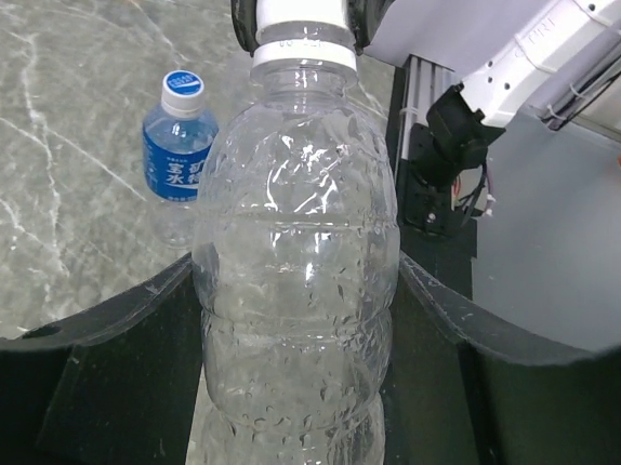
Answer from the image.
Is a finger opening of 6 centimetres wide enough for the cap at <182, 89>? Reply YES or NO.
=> YES
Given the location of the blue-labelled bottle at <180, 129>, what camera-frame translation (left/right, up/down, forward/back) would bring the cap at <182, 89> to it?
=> left by 0.7 centimetres / down by 2.6 centimetres / forward by 1.7 centimetres
